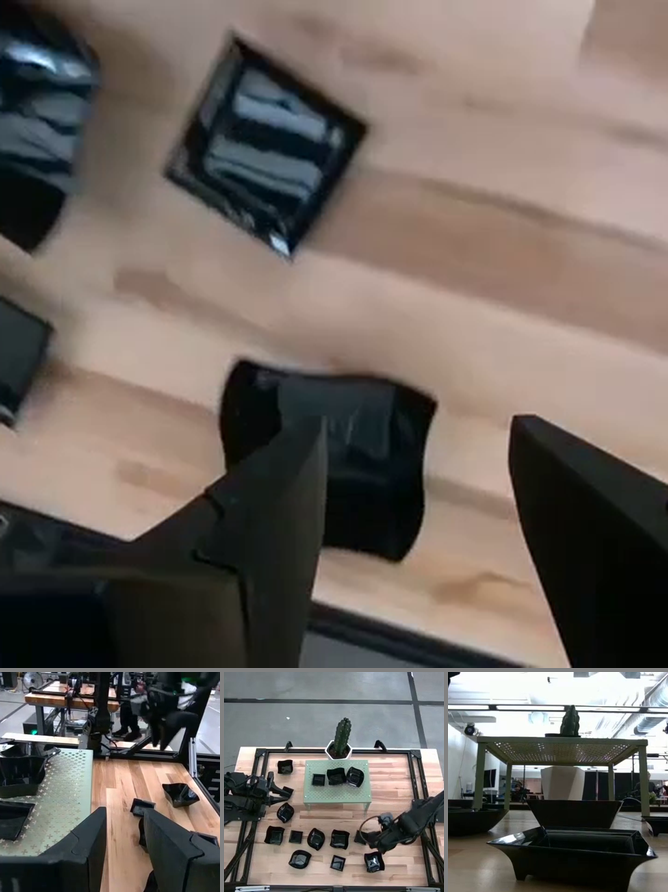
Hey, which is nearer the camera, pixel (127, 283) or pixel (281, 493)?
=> Pixel (281, 493).
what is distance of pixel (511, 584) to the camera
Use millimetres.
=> 293 mm.
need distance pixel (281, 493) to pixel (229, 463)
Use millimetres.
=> 229 mm.
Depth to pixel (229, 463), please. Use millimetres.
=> 295 mm.
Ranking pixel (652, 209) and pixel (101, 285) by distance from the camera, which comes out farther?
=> Pixel (101, 285).
